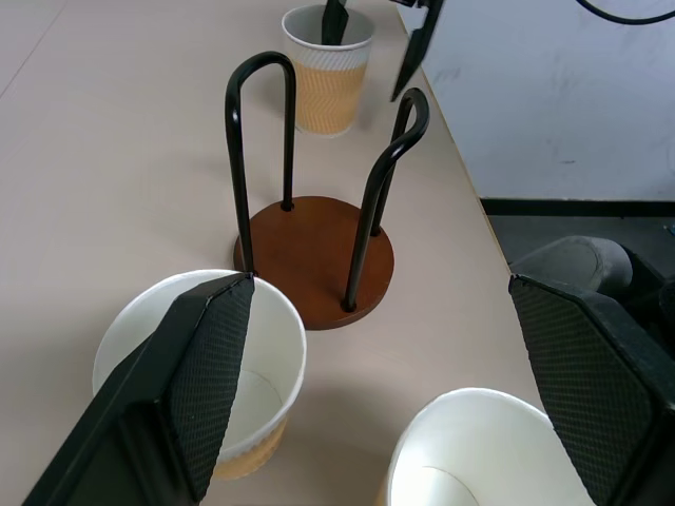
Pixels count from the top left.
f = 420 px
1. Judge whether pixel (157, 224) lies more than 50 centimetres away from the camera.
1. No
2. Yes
1
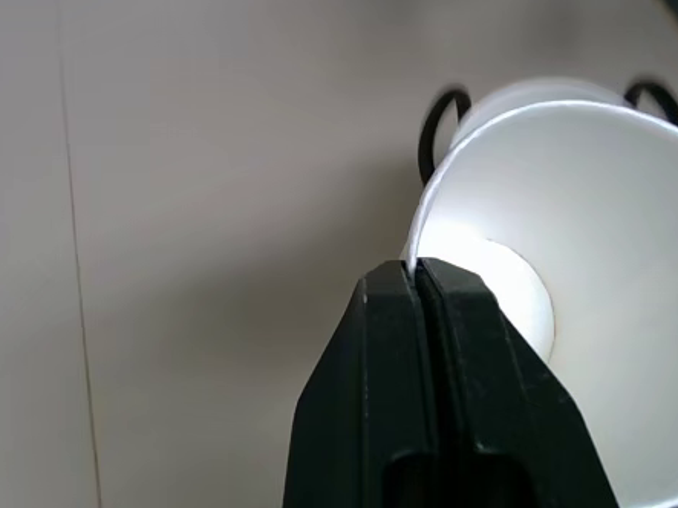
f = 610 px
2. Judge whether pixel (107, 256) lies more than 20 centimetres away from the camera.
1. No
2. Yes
2
